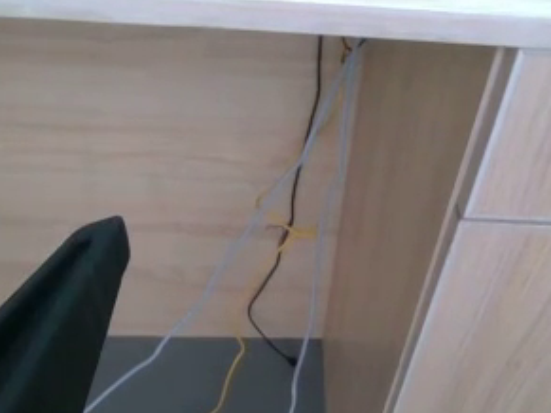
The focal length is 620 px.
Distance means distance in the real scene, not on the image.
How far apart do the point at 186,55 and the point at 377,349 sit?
19.11 inches

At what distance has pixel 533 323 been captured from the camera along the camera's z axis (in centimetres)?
51.4

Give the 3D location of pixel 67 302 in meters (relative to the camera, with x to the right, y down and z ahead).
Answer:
(-0.033, 0.016, 0.104)

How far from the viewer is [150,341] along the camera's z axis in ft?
4.363

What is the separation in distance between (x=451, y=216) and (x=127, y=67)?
61.6 cm

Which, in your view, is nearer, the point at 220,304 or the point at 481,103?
the point at 481,103

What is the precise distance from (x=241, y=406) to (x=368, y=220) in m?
0.604

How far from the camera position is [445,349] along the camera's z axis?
1.776ft

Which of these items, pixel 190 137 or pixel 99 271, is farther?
pixel 190 137

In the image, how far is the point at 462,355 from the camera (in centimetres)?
54.9

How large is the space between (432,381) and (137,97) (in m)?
0.607

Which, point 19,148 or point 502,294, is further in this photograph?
point 19,148

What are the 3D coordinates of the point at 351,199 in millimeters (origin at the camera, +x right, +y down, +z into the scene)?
(114, -8, 959)

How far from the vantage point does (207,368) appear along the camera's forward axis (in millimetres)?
1286

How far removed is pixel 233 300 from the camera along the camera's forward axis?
1.260 m

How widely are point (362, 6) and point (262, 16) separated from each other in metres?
0.051

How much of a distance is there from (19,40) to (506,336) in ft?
2.426

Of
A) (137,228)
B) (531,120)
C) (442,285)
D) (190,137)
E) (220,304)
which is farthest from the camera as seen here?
(220,304)

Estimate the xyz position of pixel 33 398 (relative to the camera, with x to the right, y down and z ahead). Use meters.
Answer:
(-0.033, 0.027, 0.090)

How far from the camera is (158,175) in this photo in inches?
41.59

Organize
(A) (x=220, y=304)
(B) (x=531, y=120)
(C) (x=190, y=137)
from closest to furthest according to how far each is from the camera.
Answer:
(B) (x=531, y=120), (C) (x=190, y=137), (A) (x=220, y=304)

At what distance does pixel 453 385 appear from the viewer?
22.92 inches

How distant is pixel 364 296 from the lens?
0.795 m
